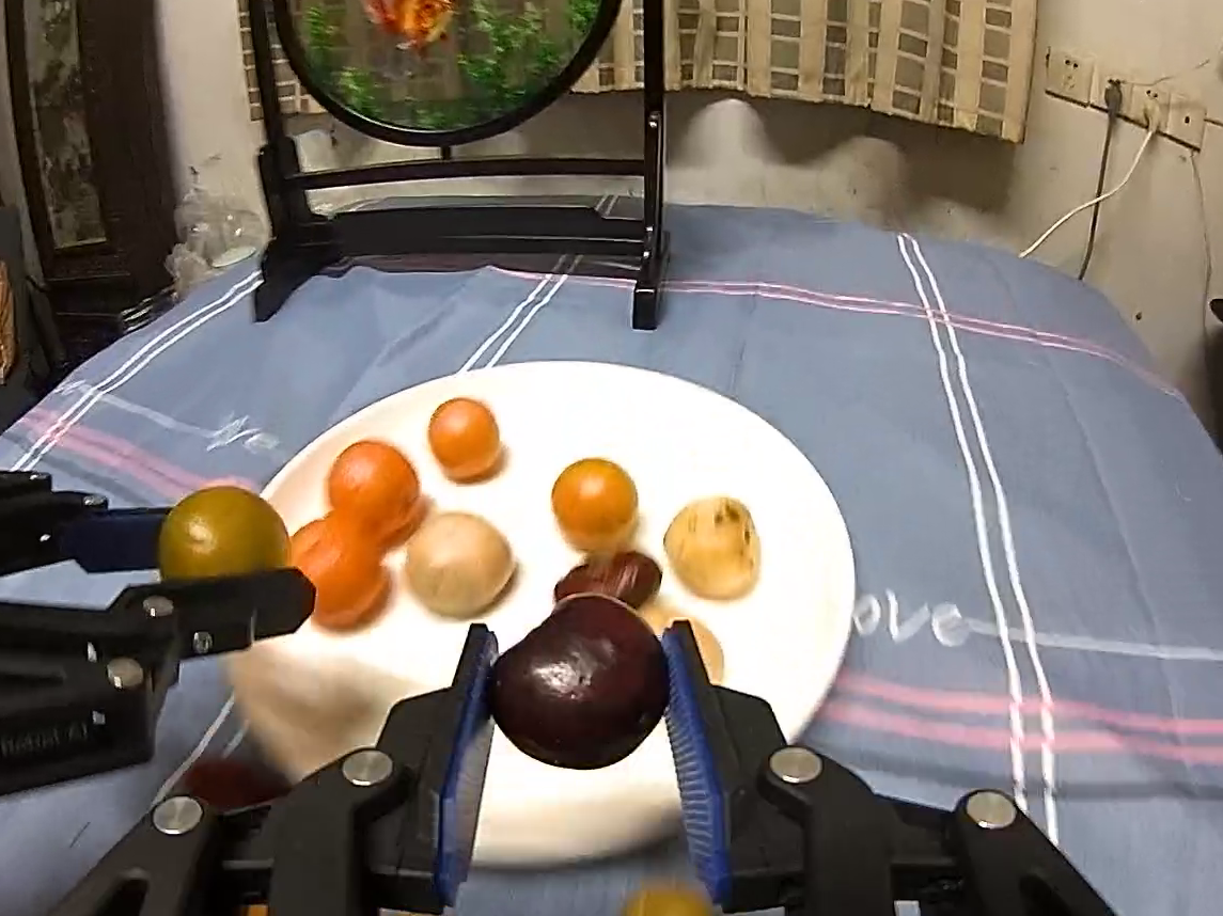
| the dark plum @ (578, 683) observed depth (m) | 0.10 |
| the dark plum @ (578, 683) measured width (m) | 0.03 |
